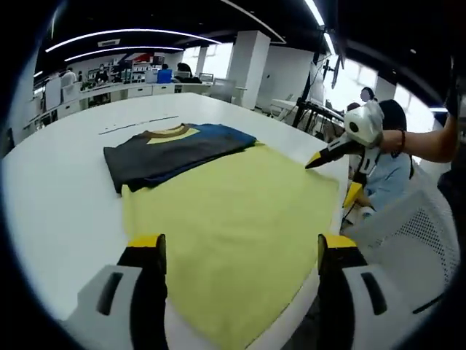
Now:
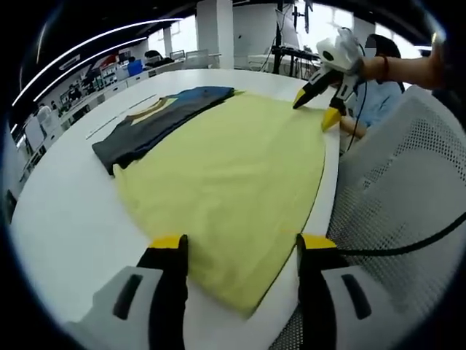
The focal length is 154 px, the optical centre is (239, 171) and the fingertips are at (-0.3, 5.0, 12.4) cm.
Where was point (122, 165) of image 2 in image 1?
[132, 187]
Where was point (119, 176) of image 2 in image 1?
[126, 199]
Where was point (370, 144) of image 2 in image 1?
[373, 225]
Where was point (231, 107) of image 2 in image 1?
[251, 159]
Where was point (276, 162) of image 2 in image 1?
[282, 234]
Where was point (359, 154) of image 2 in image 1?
[359, 232]
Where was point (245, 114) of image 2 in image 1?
[262, 173]
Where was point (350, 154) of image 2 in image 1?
[351, 231]
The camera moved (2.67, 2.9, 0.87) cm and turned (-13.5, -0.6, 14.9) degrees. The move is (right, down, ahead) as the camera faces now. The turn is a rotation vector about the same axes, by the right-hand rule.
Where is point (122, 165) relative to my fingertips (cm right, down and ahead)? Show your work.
Same point in image 1: (132, 187)
Lens distortion: too large to triangulate
Estimated depth ≈ 18.0 cm
Right of the camera ≈ -17.5 cm
Down from the camera ≈ -0.9 cm
Offset = (right, down, depth) - fingertips = (-17.5, -0.9, 18.0) - (-0.3, 5.0, 12.4) = (-17.2, -5.9, 5.6) cm
If I closed now, would that point be between the fingertips? no
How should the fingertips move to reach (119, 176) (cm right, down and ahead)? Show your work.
Same point in image 1: (126, 199)
Lens distortion: too large to triangulate
Estimated depth ≈ 16.2 cm
Right of the camera ≈ -16.5 cm
Down from the camera ≈ 0.8 cm
Offset = (right, down, depth) - fingertips = (-16.5, 0.8, 16.2) - (-0.3, 5.0, 12.4) = (-16.2, -4.2, 3.8) cm
If I closed now, would that point be between the fingertips? no
